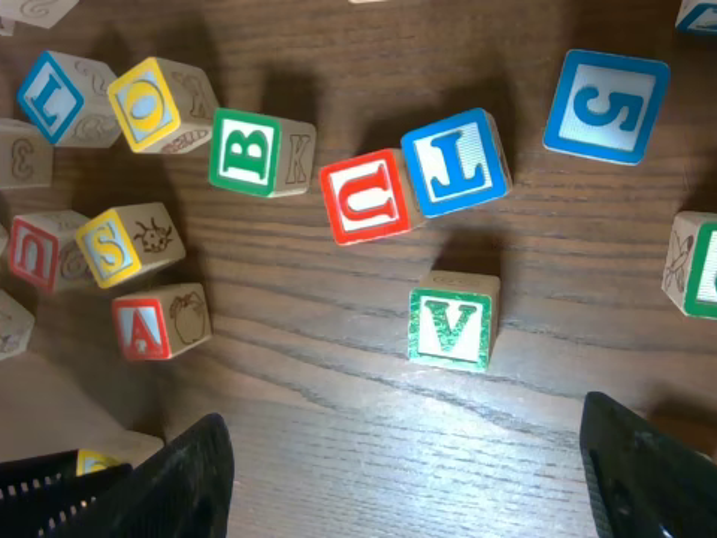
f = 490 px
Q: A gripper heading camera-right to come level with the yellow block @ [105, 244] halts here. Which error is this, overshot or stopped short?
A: overshot
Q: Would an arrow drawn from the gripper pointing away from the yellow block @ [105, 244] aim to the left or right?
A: right
